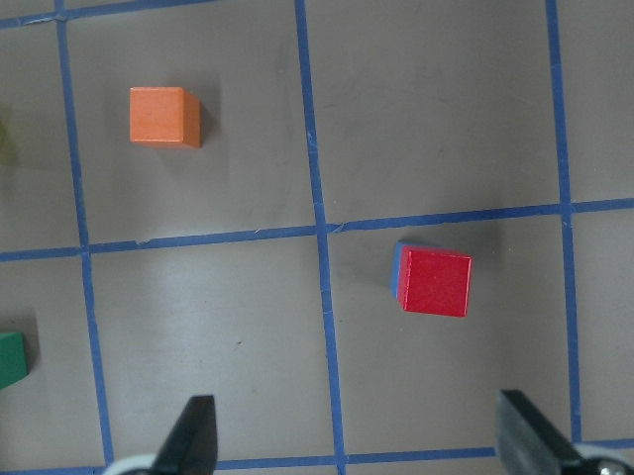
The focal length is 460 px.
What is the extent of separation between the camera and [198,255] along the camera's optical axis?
0.469m

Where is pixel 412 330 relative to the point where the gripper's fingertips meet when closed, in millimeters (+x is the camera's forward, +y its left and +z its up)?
(300, -82, -35)

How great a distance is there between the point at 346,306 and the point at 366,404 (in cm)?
10.3

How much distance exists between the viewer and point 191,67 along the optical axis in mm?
457

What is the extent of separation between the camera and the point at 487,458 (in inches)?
18.27

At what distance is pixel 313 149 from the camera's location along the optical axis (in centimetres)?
45.5

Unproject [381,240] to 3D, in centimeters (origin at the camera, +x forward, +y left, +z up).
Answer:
(45.6, -6.2, -0.3)

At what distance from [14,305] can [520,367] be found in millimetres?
525

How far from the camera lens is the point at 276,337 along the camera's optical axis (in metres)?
0.469

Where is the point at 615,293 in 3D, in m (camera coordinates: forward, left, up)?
(0.446, -0.288, -0.054)

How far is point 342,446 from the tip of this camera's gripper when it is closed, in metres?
0.350

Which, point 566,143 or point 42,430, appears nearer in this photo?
point 566,143

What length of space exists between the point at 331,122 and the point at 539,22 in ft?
0.711

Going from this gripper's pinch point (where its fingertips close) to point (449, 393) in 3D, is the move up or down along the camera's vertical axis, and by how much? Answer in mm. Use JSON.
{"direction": "down", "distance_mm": 99}

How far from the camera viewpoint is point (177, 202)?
0.467 metres

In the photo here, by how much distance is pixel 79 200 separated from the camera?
1.552 ft

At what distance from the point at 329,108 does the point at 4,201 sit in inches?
13.80

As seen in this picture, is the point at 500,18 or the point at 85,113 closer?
the point at 500,18

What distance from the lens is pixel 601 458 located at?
0.105m

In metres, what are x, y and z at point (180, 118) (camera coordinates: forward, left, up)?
(0.412, 0.124, 0.107)

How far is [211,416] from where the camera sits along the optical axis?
0.457 ft

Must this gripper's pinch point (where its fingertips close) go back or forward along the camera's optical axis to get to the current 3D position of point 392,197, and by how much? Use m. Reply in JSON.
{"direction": "forward", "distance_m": 0.293}

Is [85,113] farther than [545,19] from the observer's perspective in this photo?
Yes

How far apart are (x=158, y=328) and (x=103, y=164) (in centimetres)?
17.7

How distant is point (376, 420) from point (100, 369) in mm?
292
